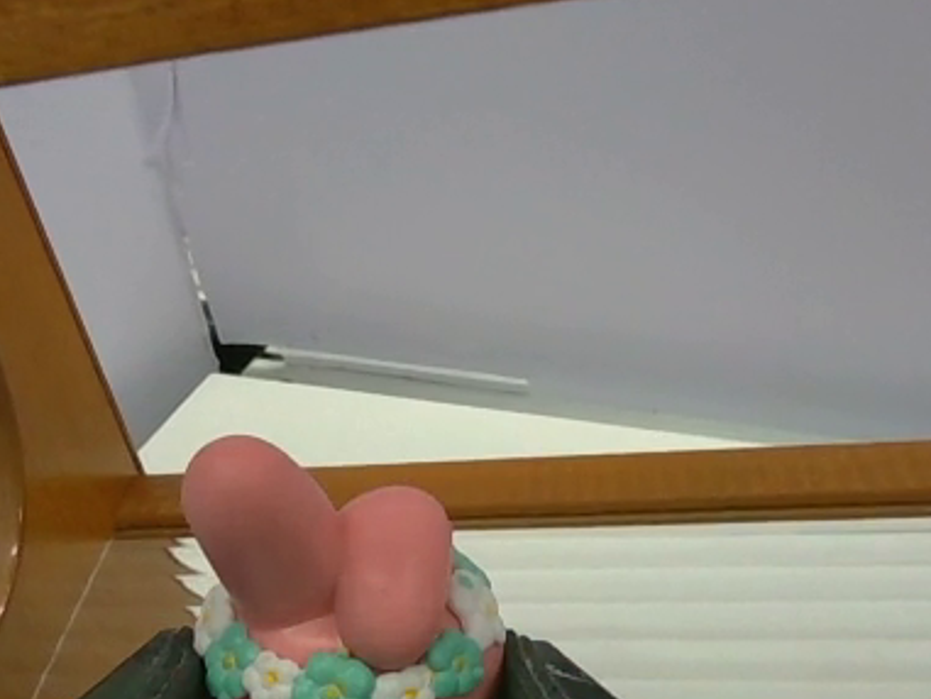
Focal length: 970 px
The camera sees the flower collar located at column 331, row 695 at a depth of 11.8cm.
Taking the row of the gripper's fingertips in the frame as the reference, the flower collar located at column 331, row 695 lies below it.
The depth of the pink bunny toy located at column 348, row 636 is 11.9cm.
